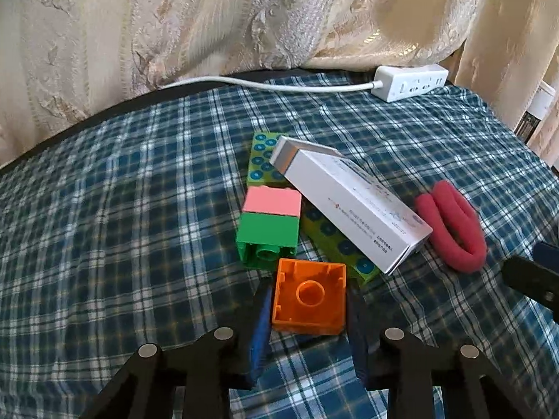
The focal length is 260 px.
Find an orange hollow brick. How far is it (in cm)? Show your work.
Position in the image: (309, 293)
Opposite edges: (307, 333), (313, 261)
Span in pixels = √((313 − 307)² + (333 − 261)²) = 72 px
Real span ≈ 3.3 cm
Distance from the camera = focal length × real span / span in pixels = 260 × 3.3 / 72 = 11.9 cm
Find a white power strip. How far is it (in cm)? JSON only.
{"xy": [402, 83], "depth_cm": 29.5}
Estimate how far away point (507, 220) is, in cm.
19.4
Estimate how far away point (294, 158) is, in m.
0.147
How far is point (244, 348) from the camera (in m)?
0.072
